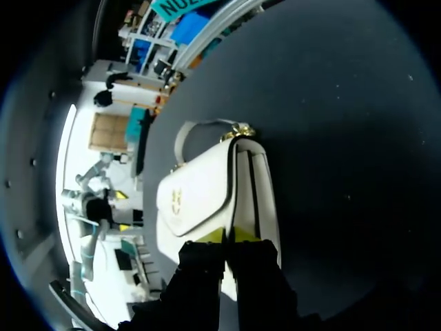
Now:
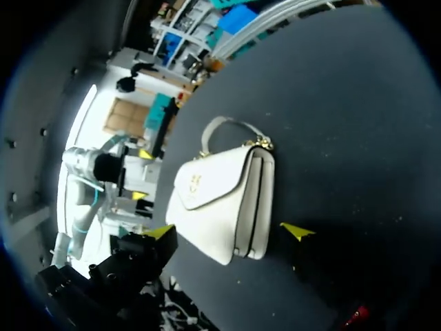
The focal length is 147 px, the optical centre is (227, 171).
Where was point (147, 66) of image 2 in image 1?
[121, 76]
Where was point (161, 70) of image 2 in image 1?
[136, 77]
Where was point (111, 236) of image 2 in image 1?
[116, 250]
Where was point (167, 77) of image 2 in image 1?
[142, 84]
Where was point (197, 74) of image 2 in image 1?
[169, 77]
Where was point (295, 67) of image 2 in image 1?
[214, 109]
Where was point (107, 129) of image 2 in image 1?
[93, 146]
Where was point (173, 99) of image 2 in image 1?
[147, 111]
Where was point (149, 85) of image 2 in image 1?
[126, 95]
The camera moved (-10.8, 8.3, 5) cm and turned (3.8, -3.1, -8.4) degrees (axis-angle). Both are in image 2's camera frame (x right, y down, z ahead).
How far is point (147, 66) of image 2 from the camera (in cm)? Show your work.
Same point in image 1: (121, 76)
Lens distortion: too large to triangulate
Depth ≈ 221.4 cm
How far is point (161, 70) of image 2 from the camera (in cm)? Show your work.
Same point in image 1: (136, 77)
Lens distortion: too large to triangulate
Depth ≈ 257.3 cm
